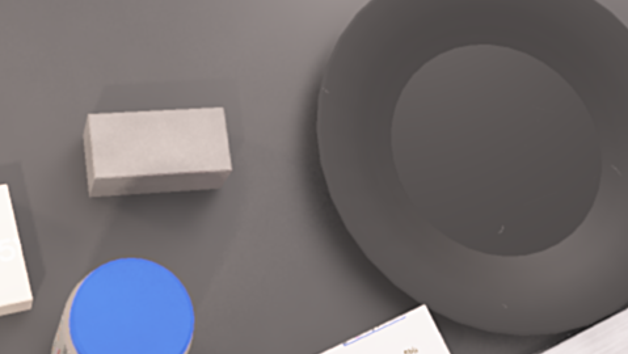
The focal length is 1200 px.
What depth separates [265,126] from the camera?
0.769 m

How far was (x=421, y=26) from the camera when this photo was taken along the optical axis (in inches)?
31.81

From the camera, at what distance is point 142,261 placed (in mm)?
585

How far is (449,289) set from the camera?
0.752 metres

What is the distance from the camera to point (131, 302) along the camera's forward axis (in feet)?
1.894

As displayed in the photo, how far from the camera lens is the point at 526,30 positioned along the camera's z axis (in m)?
0.831

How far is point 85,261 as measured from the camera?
0.712 metres

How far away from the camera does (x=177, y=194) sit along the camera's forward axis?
2.426 feet

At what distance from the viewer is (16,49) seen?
0.741m
